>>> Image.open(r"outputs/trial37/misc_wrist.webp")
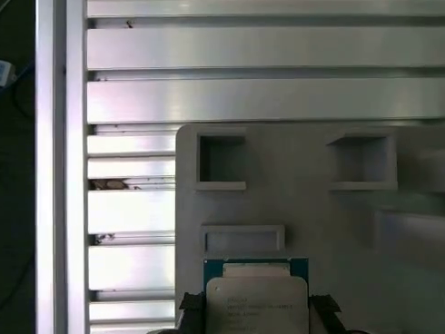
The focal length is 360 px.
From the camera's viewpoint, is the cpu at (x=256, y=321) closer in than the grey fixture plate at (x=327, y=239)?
yep
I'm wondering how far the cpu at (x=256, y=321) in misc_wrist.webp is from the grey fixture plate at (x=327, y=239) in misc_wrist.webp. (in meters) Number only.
0.128
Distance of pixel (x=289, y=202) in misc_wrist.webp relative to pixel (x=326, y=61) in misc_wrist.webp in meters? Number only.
0.109
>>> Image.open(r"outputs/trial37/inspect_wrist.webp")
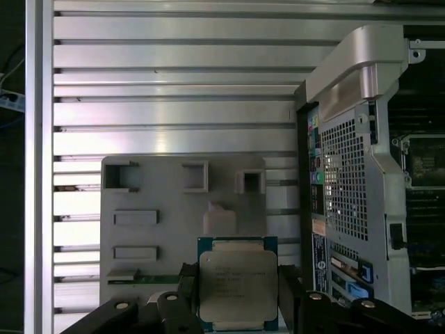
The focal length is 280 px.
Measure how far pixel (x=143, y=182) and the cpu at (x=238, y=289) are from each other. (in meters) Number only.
0.251
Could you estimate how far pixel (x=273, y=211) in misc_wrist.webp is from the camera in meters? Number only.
0.255
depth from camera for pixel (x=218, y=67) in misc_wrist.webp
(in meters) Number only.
0.267
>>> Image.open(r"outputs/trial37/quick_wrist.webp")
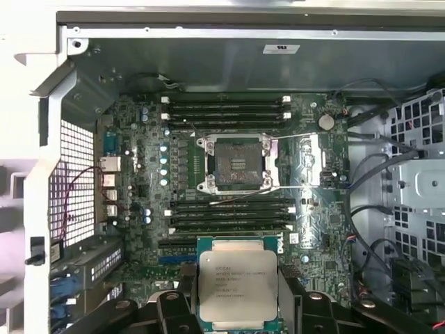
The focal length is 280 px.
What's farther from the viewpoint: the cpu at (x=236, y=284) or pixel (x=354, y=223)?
pixel (x=354, y=223)
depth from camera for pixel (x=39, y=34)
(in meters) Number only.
0.193
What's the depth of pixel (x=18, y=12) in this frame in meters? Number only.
0.193
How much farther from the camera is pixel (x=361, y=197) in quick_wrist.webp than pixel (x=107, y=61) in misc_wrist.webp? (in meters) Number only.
0.099
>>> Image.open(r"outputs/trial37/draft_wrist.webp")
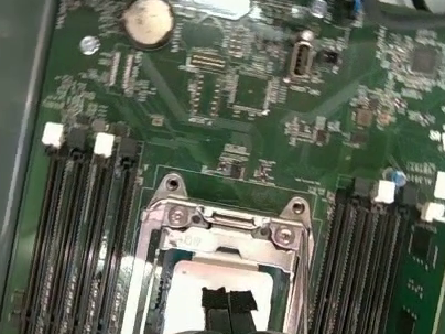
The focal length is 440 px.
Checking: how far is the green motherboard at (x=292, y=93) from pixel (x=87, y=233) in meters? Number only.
0.109
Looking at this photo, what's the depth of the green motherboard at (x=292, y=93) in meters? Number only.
0.193
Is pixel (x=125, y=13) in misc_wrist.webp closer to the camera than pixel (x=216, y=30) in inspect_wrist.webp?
yep
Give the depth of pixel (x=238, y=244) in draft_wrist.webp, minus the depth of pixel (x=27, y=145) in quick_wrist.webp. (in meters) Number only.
-0.165
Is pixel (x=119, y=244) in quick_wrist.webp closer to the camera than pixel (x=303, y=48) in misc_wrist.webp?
nope
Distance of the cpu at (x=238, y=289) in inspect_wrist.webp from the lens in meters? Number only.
0.143
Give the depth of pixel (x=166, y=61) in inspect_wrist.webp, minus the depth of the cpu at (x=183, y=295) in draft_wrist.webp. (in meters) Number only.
0.192
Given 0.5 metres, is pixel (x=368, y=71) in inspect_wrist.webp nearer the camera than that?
yep
